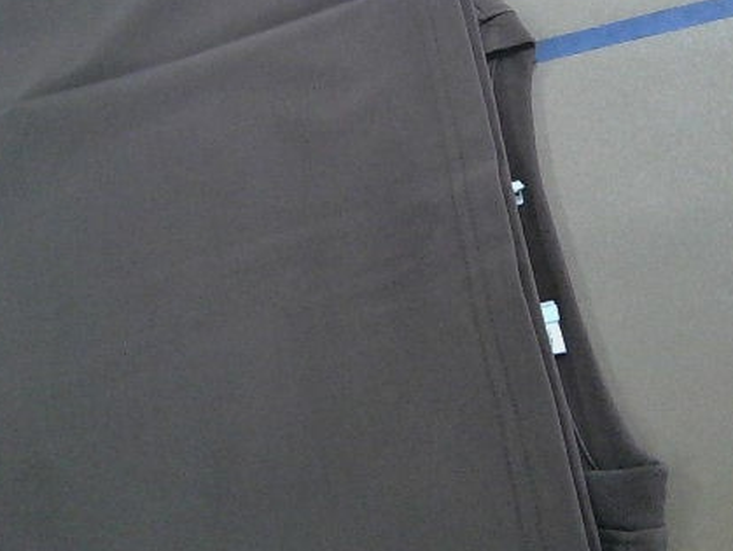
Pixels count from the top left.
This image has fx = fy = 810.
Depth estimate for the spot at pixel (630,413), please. 27 centimetres.
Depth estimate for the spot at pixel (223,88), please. 37 centimetres.
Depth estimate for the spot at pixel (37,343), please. 36 centimetres.
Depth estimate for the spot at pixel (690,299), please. 27 centimetres.
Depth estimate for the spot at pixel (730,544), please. 24 centimetres.
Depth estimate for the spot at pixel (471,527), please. 27 centimetres.
